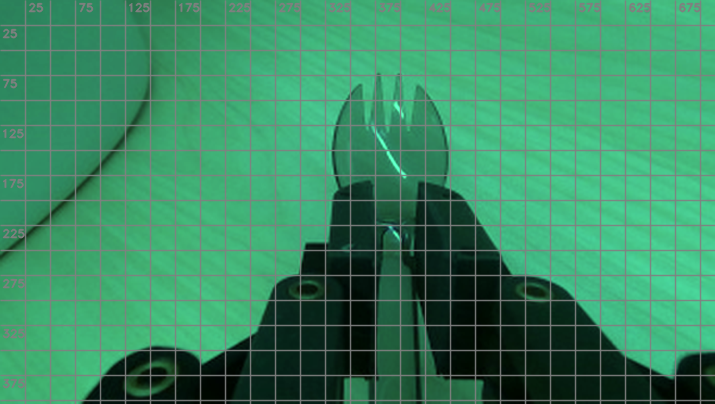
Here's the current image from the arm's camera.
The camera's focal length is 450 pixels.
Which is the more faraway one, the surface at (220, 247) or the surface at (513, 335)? The surface at (220, 247)
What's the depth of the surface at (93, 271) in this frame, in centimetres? 14.1 cm
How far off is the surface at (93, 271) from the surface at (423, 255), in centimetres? 11.0 cm
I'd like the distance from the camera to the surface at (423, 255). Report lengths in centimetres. 9.2 cm
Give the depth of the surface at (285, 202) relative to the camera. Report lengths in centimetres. 14.7 cm
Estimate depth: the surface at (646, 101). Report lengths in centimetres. 15.6 cm
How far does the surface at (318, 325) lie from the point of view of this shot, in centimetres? 6.3 cm
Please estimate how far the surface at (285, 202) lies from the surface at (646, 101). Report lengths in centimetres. 13.0 cm
